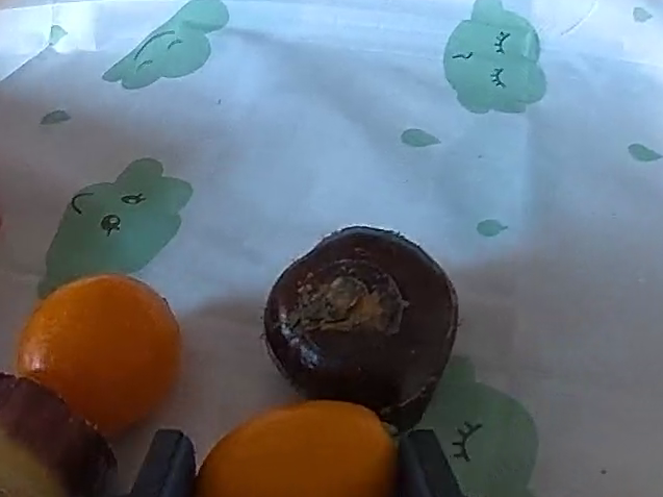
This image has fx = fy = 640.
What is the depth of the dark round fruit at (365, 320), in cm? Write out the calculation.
Real span: about 4.2 cm
Edges: (273, 287), (450, 351)
Span in the image = sqrt((450 - 273)^2 + (351 - 287)^2) = 188 px
Depth = focal length * real span / span in the image = 640 * 4.2 / 188 = 14.3 cm
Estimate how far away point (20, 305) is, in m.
0.18
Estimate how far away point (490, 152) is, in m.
0.21
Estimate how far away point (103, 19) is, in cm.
29.9
